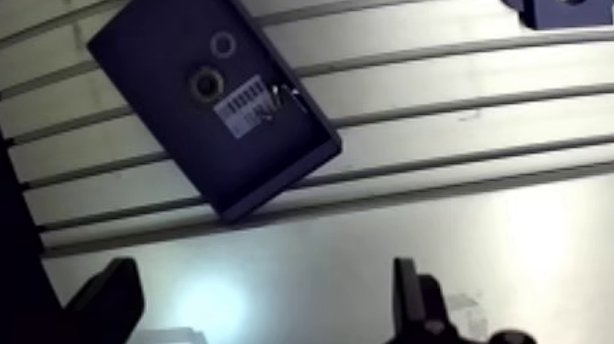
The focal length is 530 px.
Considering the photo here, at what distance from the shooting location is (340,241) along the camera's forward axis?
0.486m

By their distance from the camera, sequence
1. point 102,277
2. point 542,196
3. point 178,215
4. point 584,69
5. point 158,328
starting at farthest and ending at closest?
point 158,328 > point 178,215 > point 542,196 > point 584,69 > point 102,277

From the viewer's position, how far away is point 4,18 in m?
0.442

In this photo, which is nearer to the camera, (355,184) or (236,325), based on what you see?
(355,184)

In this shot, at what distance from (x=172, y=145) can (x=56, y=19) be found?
0.171 m

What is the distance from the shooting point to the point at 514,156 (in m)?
0.456

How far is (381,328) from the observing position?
51.6cm

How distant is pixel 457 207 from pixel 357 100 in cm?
13.4

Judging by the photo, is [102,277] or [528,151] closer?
[102,277]

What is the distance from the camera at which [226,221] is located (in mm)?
466

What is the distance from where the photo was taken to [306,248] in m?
0.490

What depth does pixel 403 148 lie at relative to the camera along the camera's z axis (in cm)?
46.1

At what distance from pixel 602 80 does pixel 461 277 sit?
0.234 metres

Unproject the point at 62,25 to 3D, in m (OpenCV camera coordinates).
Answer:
(-0.233, -0.141, 0.446)

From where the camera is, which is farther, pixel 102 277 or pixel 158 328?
pixel 158 328

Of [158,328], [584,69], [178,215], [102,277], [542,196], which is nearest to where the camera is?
[102,277]

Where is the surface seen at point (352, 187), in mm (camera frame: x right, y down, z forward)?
(42, 14, 478)

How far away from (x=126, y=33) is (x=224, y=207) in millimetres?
180

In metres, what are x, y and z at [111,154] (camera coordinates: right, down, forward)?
(-0.189, -0.019, 0.484)

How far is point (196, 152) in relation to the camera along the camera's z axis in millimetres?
469

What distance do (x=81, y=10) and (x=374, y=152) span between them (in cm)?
30.4

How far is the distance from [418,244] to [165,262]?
9.78 inches

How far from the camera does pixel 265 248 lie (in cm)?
49.3
